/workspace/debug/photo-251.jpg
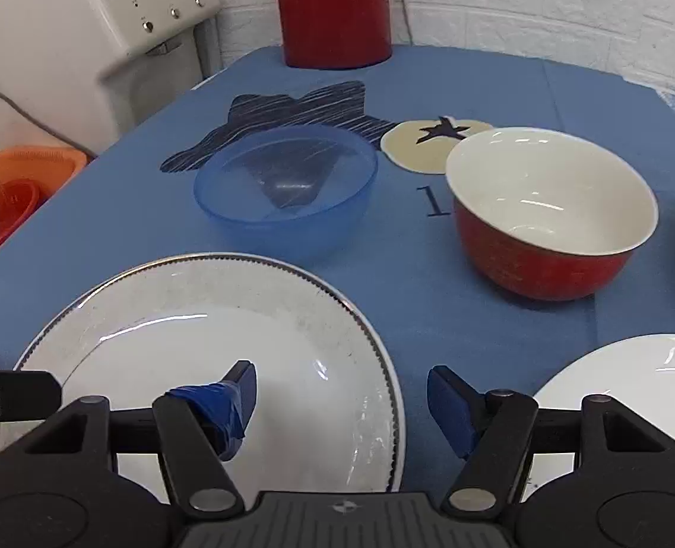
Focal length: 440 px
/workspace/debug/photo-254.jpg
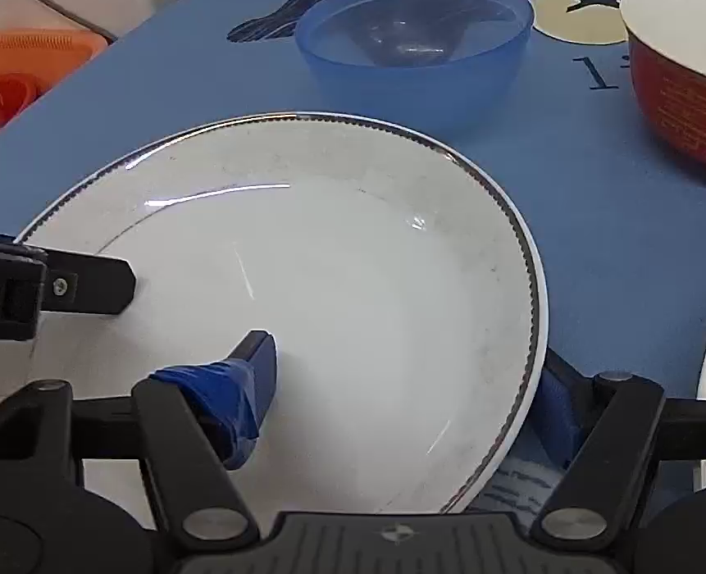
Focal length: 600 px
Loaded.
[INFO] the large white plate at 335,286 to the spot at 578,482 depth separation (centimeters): 10.6
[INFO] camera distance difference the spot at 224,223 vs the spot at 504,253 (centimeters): 4.2
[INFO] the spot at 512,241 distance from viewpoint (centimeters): 14.9
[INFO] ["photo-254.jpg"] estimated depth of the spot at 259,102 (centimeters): 29.4
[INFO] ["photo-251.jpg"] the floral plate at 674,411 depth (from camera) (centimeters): 13.8
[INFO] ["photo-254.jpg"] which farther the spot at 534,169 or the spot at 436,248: spot at 534,169
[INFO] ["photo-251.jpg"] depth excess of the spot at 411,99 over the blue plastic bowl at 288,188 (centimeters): 12.0
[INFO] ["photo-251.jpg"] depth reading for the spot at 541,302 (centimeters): 20.9
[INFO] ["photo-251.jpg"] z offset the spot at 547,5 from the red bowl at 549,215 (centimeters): 20.6
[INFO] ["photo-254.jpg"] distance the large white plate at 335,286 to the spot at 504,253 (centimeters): 4.9
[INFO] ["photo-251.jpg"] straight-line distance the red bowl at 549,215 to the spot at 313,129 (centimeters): 15.4
